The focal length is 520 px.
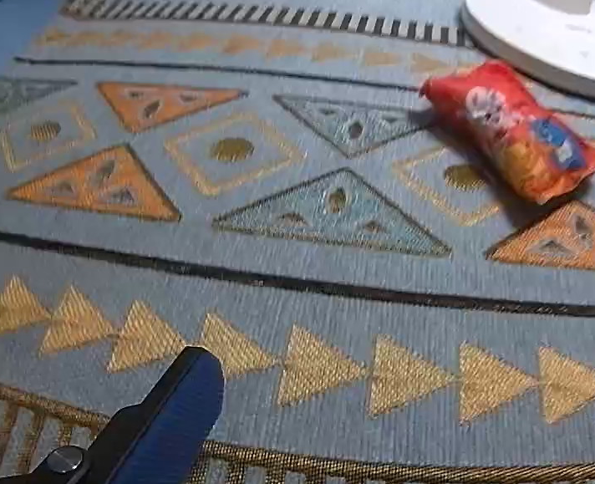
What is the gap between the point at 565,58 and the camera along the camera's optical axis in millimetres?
243

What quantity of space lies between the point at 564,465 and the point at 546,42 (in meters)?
0.236

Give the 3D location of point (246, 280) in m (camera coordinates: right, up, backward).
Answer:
(-0.017, -0.012, -0.166)

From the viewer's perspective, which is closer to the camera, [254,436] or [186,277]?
[254,436]

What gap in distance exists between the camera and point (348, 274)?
168 mm

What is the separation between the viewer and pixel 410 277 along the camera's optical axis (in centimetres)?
16.6

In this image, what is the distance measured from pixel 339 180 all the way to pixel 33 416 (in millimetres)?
139

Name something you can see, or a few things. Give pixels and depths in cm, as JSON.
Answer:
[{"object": "crinkly red snack packet", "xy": [516, 130], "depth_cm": 18.3}]

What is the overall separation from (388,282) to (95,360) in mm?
97

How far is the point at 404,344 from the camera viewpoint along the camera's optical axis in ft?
0.491

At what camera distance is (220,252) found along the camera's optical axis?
174 mm

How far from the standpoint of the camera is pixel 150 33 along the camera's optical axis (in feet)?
0.931

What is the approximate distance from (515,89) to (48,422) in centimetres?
22.2

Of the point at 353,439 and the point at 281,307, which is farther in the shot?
the point at 281,307

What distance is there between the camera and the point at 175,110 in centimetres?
22.9

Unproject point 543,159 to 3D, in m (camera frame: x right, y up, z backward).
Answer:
(0.092, 0.031, -0.177)

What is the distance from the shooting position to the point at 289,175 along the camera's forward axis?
19.9cm

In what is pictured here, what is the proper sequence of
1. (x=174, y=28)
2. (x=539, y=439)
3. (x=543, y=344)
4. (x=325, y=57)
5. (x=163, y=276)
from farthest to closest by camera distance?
1. (x=174, y=28)
2. (x=325, y=57)
3. (x=163, y=276)
4. (x=543, y=344)
5. (x=539, y=439)
